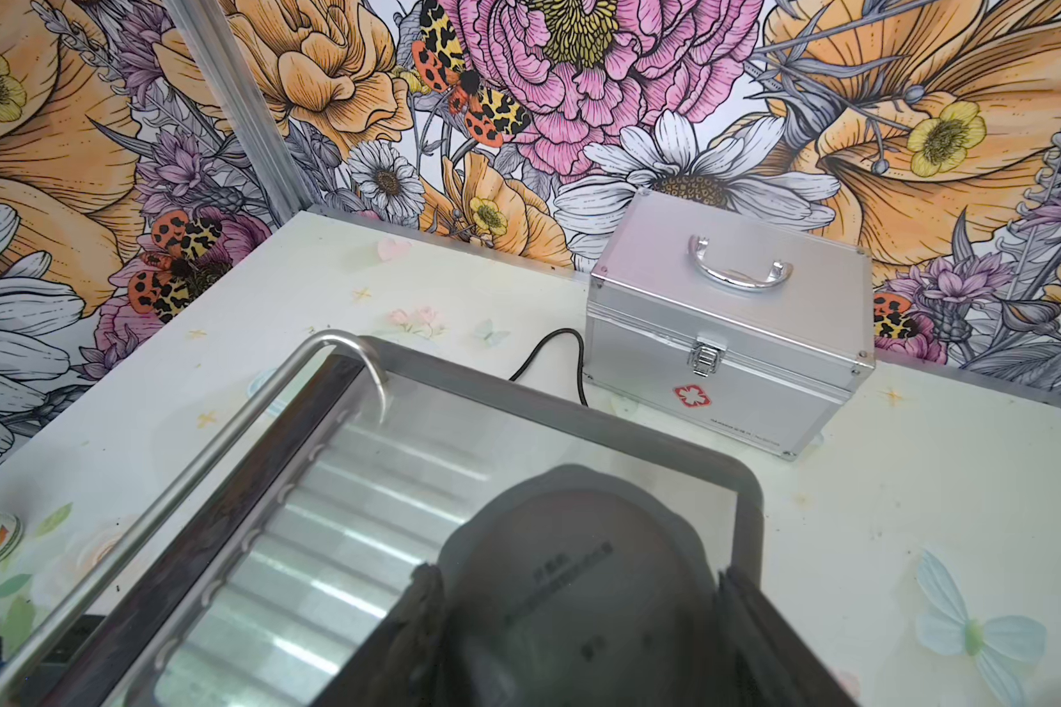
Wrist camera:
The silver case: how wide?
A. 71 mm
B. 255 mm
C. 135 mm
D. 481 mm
B

